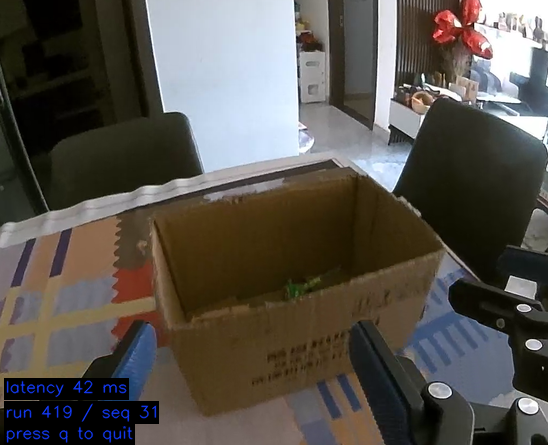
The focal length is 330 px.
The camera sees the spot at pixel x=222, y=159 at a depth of 1492 mm.
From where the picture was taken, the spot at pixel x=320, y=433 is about 266 mm away.
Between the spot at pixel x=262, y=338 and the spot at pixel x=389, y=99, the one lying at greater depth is the spot at pixel x=389, y=99.
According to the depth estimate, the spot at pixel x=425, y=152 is 810 mm from the camera.
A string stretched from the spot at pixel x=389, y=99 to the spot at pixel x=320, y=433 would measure 2640 mm.
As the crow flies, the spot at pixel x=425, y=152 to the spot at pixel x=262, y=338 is 769 mm.
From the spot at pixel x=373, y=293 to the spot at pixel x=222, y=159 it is 1337 mm.
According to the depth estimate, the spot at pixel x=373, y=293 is 236 mm from the camera.
